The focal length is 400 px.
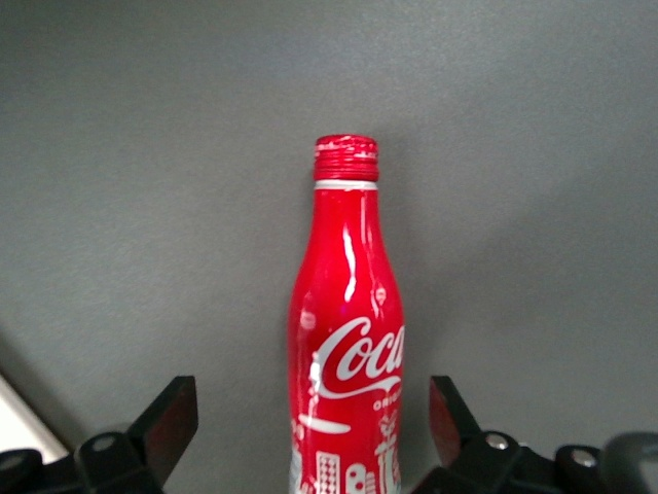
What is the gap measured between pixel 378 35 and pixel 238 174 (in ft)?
0.31

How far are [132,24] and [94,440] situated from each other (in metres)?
0.18

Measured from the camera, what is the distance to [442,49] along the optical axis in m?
0.19

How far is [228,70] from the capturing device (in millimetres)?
190

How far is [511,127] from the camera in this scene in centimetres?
18.9

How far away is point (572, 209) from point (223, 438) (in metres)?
0.21

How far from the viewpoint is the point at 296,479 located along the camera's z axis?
16.8cm

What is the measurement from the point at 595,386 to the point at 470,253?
0.10 m

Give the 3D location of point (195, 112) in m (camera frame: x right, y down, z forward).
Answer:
(-0.067, -0.066, 0.192)

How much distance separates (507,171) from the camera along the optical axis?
0.19 m

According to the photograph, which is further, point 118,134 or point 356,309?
point 118,134

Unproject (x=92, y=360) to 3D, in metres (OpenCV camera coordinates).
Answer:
(-0.127, 0.059, 0.206)

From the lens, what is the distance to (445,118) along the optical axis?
0.19m

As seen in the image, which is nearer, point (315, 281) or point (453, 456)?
point (453, 456)

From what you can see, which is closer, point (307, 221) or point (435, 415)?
point (435, 415)

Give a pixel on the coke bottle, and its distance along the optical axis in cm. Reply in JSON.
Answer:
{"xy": [348, 340], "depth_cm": 14.9}

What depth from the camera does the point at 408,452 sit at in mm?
207

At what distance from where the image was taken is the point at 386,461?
16.3 cm
